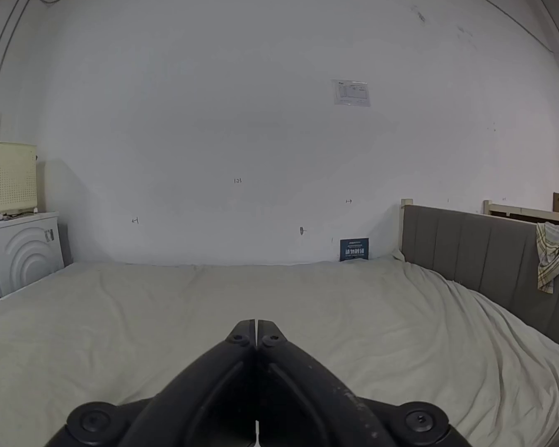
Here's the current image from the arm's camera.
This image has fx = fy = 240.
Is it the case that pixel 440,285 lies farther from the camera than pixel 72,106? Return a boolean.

False

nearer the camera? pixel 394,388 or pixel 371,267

Pixel 394,388

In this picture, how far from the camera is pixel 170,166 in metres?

About 1.203m

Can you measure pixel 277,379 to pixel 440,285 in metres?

About 0.944m

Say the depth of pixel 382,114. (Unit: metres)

About 1.226m

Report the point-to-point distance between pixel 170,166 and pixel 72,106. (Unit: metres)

About 0.995m

